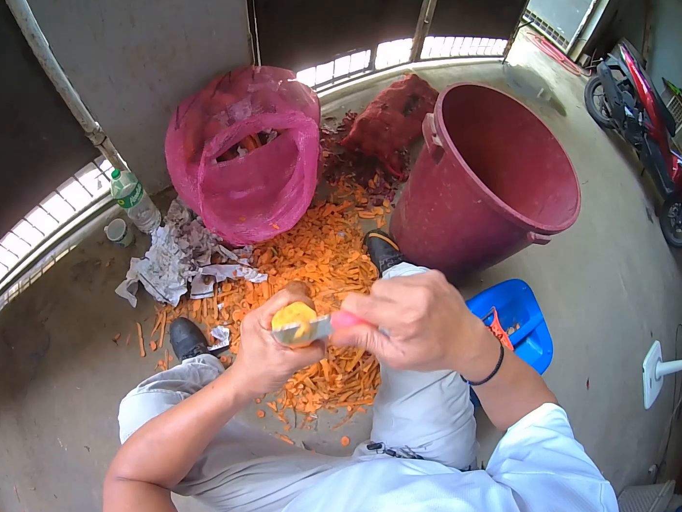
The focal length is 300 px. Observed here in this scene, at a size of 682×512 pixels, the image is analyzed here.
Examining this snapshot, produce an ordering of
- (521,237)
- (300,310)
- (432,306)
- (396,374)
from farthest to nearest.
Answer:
(521,237) > (396,374) > (300,310) > (432,306)

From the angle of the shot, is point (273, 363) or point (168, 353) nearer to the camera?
point (273, 363)

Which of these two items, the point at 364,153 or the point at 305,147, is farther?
the point at 364,153

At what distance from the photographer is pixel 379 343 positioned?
0.851ft

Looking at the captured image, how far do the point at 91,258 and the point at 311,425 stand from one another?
998 mm

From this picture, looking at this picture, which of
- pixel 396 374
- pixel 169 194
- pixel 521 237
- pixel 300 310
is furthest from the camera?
pixel 169 194

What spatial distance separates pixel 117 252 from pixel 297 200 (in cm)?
70.2

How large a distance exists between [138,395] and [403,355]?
0.374 metres

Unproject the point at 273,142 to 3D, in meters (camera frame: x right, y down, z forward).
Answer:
(-0.163, -0.284, 0.695)

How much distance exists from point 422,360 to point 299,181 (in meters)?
0.575

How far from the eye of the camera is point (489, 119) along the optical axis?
803mm

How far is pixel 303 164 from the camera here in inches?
26.80

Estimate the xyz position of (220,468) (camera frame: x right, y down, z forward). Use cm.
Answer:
(-16.0, 30.5, 31.9)

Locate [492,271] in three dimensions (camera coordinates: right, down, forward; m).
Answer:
(0.597, 0.064, 1.062)

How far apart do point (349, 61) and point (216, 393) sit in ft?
4.523

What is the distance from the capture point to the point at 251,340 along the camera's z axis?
27.7 centimetres

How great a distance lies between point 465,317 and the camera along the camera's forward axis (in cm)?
26.9

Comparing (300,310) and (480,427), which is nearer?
(300,310)

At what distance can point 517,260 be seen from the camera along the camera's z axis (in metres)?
1.084

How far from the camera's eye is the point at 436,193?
658 millimetres

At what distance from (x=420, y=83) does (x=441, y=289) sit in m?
1.311

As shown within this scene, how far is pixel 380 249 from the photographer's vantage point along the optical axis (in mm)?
931

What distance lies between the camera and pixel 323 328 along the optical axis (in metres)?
0.271
